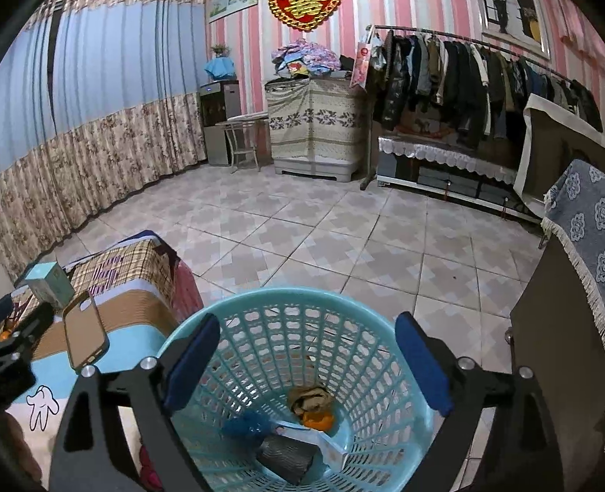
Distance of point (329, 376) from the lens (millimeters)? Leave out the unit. 318
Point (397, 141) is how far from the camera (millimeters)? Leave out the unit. 1601
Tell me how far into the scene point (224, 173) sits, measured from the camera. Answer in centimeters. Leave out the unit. 238.3
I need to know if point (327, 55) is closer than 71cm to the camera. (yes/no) no
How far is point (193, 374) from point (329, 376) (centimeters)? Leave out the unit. 29.4
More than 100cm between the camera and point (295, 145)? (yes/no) yes
